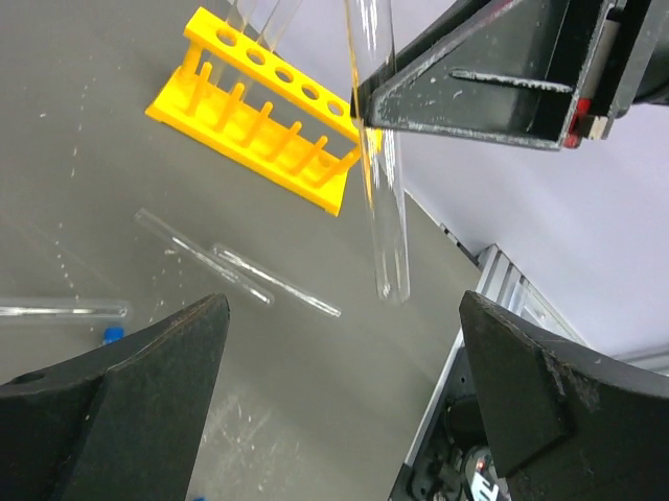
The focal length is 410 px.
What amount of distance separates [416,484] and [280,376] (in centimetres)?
17.8

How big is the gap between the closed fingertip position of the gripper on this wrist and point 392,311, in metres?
0.35

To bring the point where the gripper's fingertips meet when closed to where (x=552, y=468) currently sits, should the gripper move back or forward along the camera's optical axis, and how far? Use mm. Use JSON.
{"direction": "back", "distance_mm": 67}

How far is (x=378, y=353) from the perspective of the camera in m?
0.45

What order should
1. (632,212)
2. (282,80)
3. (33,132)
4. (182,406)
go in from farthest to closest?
(632,212)
(282,80)
(33,132)
(182,406)

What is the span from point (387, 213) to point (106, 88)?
1.200 feet

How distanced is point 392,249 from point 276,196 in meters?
0.29

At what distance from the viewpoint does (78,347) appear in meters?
0.30

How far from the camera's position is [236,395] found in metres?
0.35

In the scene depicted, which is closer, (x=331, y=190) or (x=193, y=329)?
(x=193, y=329)

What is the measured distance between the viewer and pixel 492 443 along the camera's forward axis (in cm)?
11.6

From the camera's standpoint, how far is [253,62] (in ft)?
1.37

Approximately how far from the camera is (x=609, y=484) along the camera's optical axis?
2.68 inches

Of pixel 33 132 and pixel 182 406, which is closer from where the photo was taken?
pixel 182 406

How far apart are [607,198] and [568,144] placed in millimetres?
464

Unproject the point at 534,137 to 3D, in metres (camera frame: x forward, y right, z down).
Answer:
(0.170, 0.082, -0.048)

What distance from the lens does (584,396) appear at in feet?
0.23

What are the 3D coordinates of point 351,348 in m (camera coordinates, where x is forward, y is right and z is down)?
(0.438, 0.013, 0.104)

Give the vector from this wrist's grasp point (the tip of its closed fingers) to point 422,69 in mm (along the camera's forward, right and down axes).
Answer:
(5, 31, -88)

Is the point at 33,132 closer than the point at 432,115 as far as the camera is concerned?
No

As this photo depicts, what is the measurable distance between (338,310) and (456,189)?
31.8cm

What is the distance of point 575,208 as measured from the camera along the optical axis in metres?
0.58

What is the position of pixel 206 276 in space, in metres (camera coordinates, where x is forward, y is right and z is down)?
(0.381, -0.125, 0.023)

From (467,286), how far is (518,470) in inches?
20.33

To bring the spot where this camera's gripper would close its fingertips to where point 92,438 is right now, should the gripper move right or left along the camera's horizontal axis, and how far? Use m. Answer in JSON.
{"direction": "left", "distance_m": 0.044}

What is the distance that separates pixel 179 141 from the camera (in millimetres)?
424

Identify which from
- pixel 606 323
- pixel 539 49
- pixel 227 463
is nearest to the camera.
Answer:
pixel 539 49
